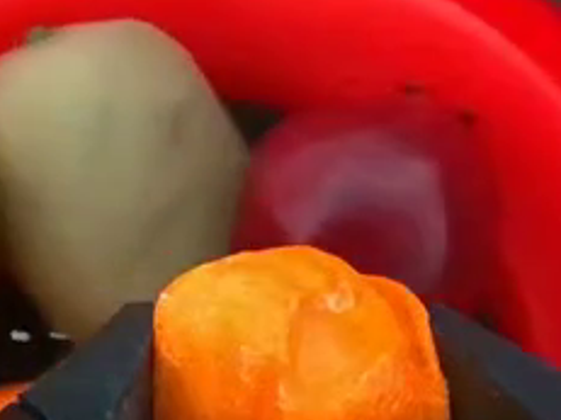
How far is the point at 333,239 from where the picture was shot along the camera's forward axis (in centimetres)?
12.1

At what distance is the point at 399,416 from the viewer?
8.7 centimetres

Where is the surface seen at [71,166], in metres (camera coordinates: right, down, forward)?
(-0.035, -0.007, 0.128)

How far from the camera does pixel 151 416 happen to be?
0.279 feet

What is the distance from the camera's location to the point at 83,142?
12.8cm

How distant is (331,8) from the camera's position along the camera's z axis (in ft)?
0.495

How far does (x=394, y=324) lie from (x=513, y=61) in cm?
6.9

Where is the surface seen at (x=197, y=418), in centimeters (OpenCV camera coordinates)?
(-0.9, 2.3, 8.6)

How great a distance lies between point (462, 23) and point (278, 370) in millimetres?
84

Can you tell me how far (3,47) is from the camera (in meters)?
0.151

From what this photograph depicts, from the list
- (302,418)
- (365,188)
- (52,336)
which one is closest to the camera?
(302,418)

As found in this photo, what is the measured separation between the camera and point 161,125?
0.132 m

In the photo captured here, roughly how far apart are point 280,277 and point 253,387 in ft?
0.046

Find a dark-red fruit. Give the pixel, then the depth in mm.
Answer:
(370, 200), 123 mm

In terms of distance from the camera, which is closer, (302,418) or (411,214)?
(302,418)

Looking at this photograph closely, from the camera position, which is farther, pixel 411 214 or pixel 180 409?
pixel 411 214

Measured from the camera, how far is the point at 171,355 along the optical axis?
89 mm

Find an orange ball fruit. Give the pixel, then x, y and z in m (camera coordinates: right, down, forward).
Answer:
(299, 394), at (0.002, 0.020, 0.086)

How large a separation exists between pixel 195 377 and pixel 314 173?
1.85 inches
